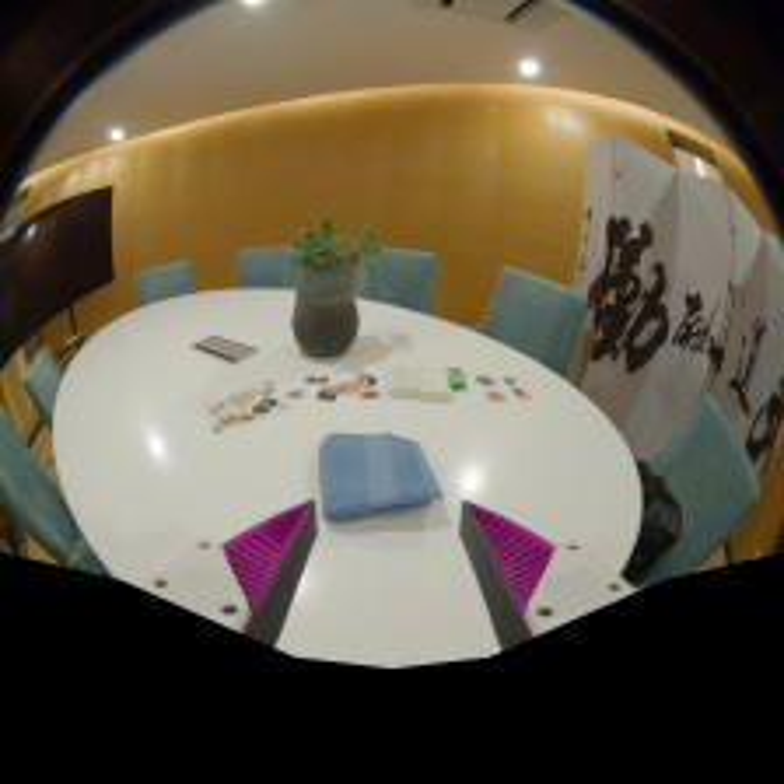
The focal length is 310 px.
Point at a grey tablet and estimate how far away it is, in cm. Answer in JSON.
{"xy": [225, 348], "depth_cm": 93.7}
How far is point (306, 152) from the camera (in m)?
2.368
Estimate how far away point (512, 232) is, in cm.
223.6
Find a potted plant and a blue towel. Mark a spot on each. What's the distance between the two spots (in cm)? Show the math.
Potted plant: at (323, 323), depth ≈ 82.0 cm
Blue towel: at (362, 474), depth ≈ 48.4 cm
Gap in the image plane ≈ 35.0 cm
Depth gap = 82.0 - 48.4 = 33.6 cm
Total distance = √(gap in the image plane² + depth gap²) = √(35.0² + 33.6²) = 48.5 cm
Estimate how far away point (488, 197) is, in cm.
219.2
